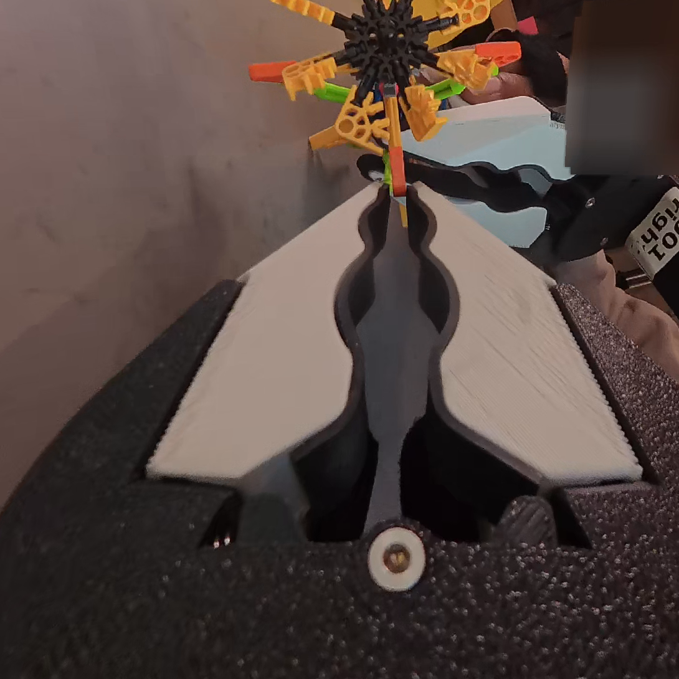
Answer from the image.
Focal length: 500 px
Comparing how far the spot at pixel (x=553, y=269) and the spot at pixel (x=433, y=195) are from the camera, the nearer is the spot at pixel (x=433, y=195).
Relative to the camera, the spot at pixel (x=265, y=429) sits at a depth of 8 centimetres.
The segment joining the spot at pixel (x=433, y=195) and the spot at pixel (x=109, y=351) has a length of 8 centimetres.
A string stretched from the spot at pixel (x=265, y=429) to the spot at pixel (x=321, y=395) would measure 1 centimetre.
